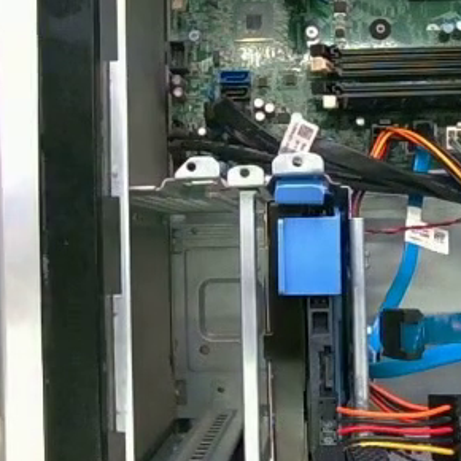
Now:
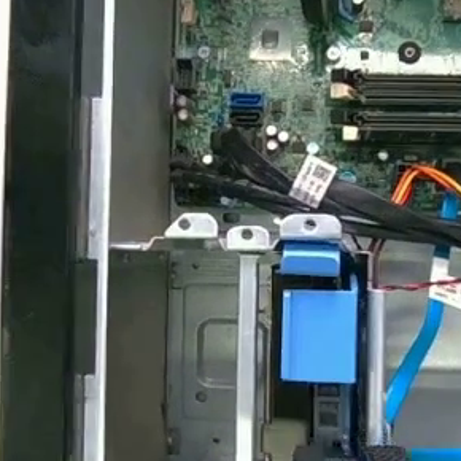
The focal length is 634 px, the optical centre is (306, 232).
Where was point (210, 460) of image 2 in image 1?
[215, 407]
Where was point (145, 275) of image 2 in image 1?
[151, 237]
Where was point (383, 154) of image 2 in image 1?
[360, 120]
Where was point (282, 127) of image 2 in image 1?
[268, 101]
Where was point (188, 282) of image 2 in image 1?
[188, 246]
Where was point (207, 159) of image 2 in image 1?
[201, 131]
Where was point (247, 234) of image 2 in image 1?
[244, 172]
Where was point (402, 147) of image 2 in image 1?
[377, 113]
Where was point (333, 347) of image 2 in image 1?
[321, 265]
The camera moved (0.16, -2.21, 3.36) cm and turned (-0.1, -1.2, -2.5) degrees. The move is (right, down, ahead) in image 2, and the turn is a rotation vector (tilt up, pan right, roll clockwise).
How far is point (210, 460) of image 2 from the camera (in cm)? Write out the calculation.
Same point in image 1: (215, 407)
Lens distortion: small
Corrected for the turn = (215, 407) rotated by (0.1, 1.2, 2.5) degrees = (221, 401)
Disparity in y = 401 − 460 = -59 px
Pixels from centre = 401 − 232 = 169 px
Depth = (focal length × move down − pixels from centre × move ahead) / disparity = (634 × (-2.21) − 169 × 3.36) / (-59) = (-1401.14 − 567.84) / (-59) = -1968.98 / (-59) = 33.4 cm
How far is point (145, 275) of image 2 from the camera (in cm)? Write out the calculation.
Same point in image 1: (151, 237)
Lens distortion: small
Corrected for the turn = (151, 237) rotated by (0.1, 1.2, 2.5) degrees = (165, 229)
Disparity in y = 229 − 275 = -46 px
Pixels from centre = 229 − 232 = -3 px
Depth = (focal length × move down − pixels from centre × move ahead) / disparity = (634 × (-2.21) − (-3) × 3.36) / (-46) = (-1401.14 − (-10.08)) / (-46) = -1391.06 / (-46) = 30.2 cm
